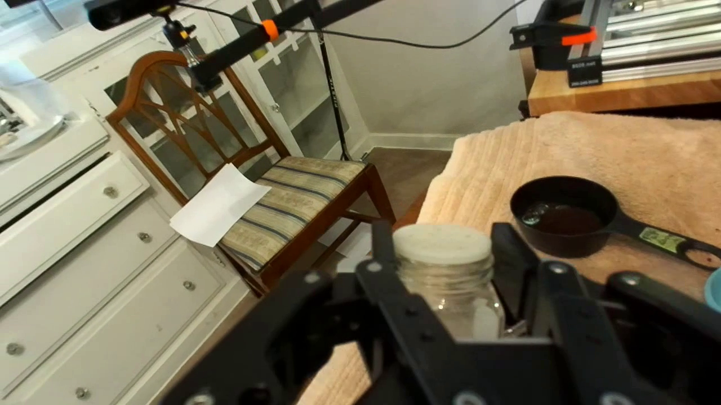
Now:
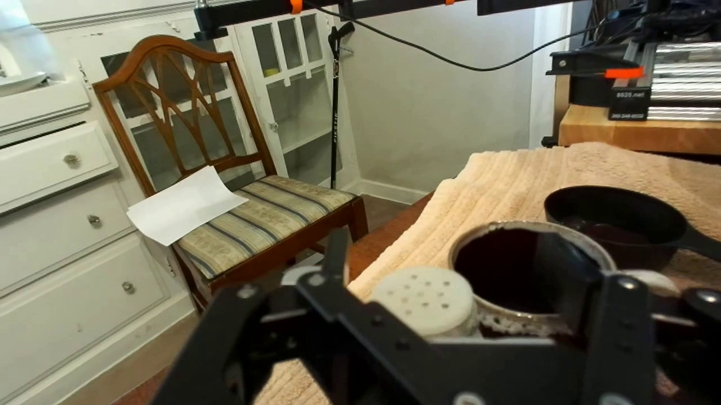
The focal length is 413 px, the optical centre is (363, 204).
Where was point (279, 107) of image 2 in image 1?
[274, 82]
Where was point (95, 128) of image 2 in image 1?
[120, 157]
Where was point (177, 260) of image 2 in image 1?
[224, 254]
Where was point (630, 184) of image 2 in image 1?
[584, 160]
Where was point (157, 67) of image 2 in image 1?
[156, 84]
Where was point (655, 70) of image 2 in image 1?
[609, 26]
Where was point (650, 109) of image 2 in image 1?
[603, 73]
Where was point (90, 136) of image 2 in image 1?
[118, 166]
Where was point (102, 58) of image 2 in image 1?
[105, 90]
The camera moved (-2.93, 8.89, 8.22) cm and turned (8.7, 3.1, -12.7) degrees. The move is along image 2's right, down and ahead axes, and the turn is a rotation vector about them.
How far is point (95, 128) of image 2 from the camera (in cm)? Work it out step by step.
In image 1: (120, 157)
Lens distortion: small
Corrected for the turn = (120, 157) rotated by (-8.7, -3.1, 12.7) degrees = (103, 163)
Parallax in y = 163 − 128 = 35 px
Pixels from centre = 163 − 204 = -41 px
Depth = (focal length × move down − pixels from centre × move ahead) ÷ parallax = (413 × 8.89 − (-41) × 8.22) ÷ 35 = (3671.57 − (-337.02)) ÷ 35 = 4008.59 ÷ 35 = 114.5 cm
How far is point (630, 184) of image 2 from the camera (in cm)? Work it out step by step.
In image 1: (584, 160)
Lens distortion: small
Corrected for the turn = (584, 160) rotated by (-8.7, -3.1, 12.7) degrees = (554, 269)
Parallax in y = 269 − 184 = 85 px
Pixels from centre = 269 − 204 = 65 px
Depth = (focal length × move down − pixels from centre × move ahead) ÷ parallax = (413 × 8.89 − 65 × 8.22) ÷ 85 = (3671.57 − 534.3) ÷ 85 = 3137.27 ÷ 85 = 36.9 cm
